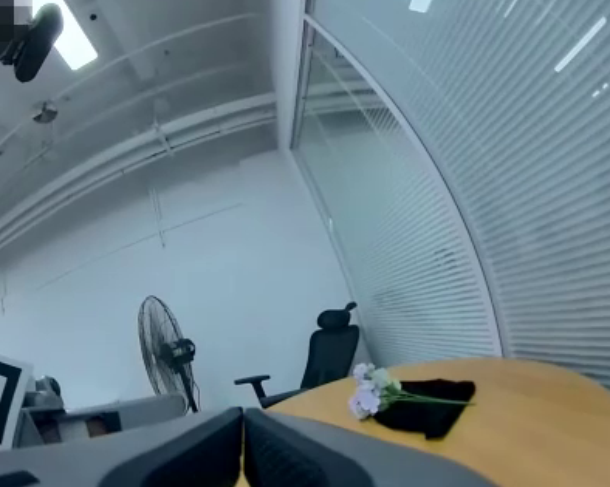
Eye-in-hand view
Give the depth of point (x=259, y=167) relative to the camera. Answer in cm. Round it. 223 centimeters.
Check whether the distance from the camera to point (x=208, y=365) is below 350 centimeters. Yes.
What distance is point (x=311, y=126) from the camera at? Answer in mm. 1610 millimeters.
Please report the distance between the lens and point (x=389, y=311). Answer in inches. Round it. 51 inches.
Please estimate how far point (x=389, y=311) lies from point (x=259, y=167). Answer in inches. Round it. 67 inches.
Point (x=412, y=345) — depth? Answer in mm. 1106 millimeters.
